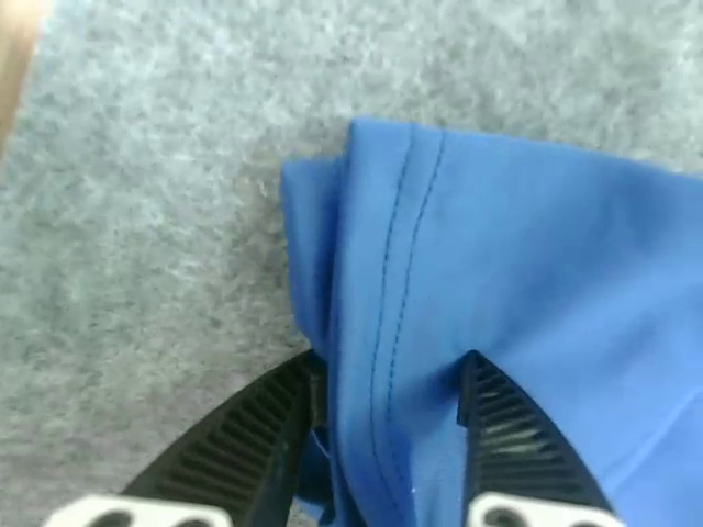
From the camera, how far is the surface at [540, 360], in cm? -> About 11.7 cm
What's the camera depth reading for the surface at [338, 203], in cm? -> About 9.6 cm
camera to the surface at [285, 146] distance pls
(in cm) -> About 9.5 cm
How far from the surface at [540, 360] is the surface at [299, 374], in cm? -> About 5.6 cm
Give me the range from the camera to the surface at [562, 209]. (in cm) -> About 10.4 cm
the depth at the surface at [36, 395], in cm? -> About 11.2 cm
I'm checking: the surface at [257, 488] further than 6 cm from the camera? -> Yep
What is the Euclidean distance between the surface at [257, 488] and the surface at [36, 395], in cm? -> About 6.4 cm
